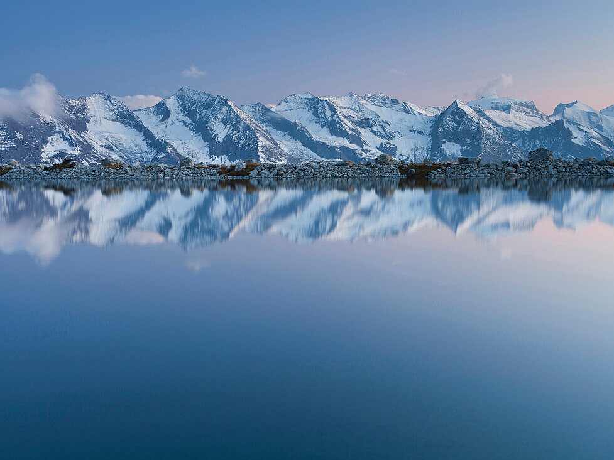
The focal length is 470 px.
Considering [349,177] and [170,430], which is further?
[349,177]

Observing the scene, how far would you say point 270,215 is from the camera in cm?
2335

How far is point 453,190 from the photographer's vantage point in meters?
41.2

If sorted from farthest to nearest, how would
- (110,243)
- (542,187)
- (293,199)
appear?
(542,187)
(293,199)
(110,243)

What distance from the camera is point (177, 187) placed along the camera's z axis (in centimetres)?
5259

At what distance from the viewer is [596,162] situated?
78.0m

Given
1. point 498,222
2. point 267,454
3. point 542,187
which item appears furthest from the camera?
point 542,187

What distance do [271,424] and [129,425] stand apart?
137cm

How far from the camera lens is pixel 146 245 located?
15.0m

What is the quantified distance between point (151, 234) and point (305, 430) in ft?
47.1

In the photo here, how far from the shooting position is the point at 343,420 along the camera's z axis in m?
4.52

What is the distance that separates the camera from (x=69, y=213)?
997 inches

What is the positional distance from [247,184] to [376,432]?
52370mm

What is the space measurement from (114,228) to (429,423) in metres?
17.1

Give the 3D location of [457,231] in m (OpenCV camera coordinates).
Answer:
(5.54, 0.04, 17.16)

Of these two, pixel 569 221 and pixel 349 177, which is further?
pixel 349 177

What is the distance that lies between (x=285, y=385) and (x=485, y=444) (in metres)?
2.11

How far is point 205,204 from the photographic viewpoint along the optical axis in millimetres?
29109

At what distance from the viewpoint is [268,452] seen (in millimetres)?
4093

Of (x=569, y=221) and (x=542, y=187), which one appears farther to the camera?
(x=542, y=187)

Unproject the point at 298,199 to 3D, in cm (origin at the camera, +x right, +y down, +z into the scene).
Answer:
(-57, -217, 3289)

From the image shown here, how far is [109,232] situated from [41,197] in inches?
919

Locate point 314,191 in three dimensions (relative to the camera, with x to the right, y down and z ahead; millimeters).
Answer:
(680, -3510, 42025)
